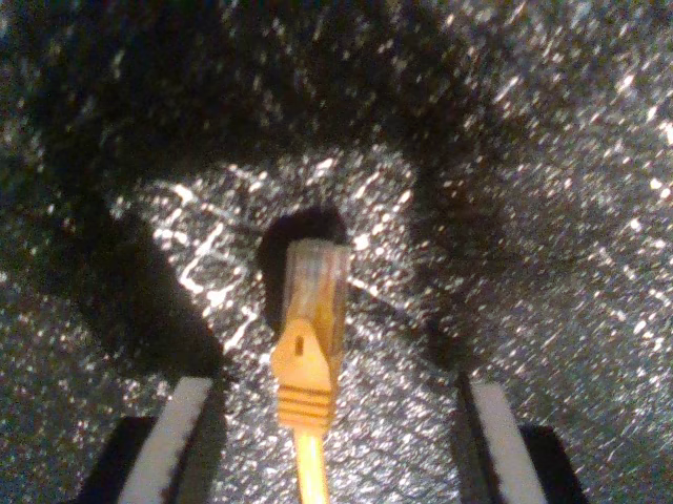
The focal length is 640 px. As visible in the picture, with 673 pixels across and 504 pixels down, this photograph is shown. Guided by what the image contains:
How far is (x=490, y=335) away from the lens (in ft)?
0.50

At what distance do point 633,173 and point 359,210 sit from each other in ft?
0.19

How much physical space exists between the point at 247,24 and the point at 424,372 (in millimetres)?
91

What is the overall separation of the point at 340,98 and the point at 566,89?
44mm

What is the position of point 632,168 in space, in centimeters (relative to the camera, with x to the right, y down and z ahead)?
(6.0, -1.7, 13.4)

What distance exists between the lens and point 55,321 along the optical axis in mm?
129

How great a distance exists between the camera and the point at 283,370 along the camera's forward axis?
12.2 centimetres

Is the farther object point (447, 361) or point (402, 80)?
point (447, 361)

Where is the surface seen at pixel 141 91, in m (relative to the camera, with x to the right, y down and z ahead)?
(-0.034, -0.026, 0.107)

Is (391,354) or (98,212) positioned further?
(391,354)

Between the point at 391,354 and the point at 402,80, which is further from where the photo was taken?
the point at 391,354

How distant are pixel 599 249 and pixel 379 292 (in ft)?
0.17

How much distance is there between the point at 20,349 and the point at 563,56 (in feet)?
0.39

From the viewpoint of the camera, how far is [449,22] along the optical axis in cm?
11.2

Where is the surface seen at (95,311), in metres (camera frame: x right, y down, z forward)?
(-0.050, 0.012, 0.129)

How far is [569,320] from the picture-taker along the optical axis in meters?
0.16

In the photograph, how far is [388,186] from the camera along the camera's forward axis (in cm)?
12.7

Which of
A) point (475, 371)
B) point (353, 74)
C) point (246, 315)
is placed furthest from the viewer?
point (475, 371)

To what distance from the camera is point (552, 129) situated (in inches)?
4.97

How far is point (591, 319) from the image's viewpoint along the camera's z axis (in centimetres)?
15.7

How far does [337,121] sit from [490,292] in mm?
56

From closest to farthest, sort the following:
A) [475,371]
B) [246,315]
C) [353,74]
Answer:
[353,74] < [246,315] < [475,371]

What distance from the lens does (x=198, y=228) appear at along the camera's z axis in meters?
0.12
